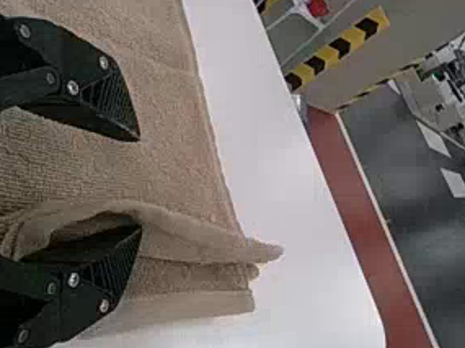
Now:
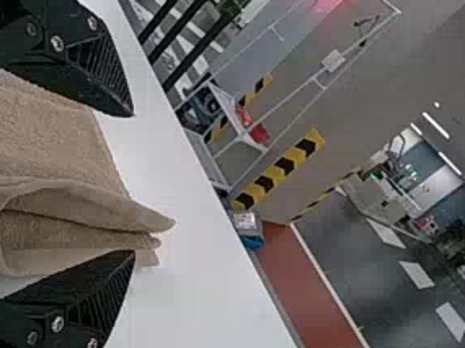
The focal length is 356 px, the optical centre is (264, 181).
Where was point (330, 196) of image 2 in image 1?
[382, 90]
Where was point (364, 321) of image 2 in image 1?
[393, 216]
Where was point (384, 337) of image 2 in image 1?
[409, 233]
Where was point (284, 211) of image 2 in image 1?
[331, 98]
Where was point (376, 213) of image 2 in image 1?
[427, 116]
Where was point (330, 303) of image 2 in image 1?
[362, 194]
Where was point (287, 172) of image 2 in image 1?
[342, 55]
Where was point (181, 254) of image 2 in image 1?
[231, 84]
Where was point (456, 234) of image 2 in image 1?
out of view
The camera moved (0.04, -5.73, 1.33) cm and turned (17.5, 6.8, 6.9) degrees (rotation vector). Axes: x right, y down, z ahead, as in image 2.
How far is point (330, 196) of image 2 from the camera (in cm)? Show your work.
Match in image 1: (382, 90)
Lens distortion: small
Corrected for the turn = (382, 90) rotated by (-17.5, -6.8, -6.9) degrees = (329, 191)
Shift in y = 191 - 196 = -5 px, too small to triangulate
Depth ~ 554.2 cm
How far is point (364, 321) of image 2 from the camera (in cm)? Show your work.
Match in image 1: (393, 216)
Lens distortion: small
Corrected for the turn = (393, 216) rotated by (-17.5, -6.8, -6.9) degrees = (364, 315)
Shift in y = 315 - 321 = -6 px, too small to triangulate
Depth ~ 309.2 cm
